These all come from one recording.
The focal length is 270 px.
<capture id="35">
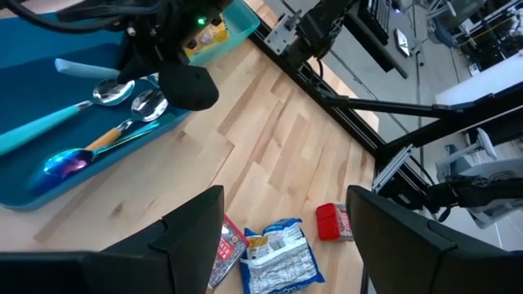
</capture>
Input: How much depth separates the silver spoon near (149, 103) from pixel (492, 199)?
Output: 0.308 m more distance.
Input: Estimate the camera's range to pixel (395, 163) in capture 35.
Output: Depth: 0.691 m.
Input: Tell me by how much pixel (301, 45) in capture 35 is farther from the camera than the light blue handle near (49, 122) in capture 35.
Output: Depth difference is 0.304 m.
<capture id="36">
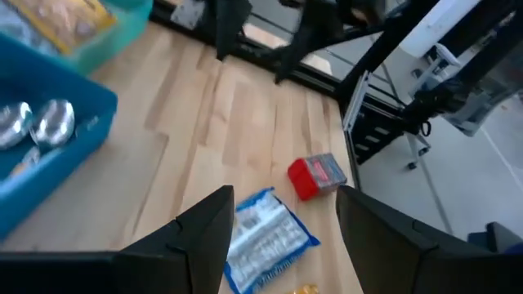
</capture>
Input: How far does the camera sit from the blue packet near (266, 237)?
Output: About 0.343 m from the camera.
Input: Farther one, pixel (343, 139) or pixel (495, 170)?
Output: Farther: pixel (495, 170)
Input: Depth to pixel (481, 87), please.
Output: Pixel (481, 87) sits about 1.892 m away.
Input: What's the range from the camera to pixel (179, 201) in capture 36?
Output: Maybe 0.357 m.
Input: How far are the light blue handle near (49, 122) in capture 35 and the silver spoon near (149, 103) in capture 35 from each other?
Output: Roughly 0.118 m in a straight line.
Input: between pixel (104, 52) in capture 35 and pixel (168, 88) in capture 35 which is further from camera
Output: Looks like pixel (104, 52) in capture 35.
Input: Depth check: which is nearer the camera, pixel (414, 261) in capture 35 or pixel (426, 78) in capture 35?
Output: Pixel (414, 261) in capture 35 is closer.
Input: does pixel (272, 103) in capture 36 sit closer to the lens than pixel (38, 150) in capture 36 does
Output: no
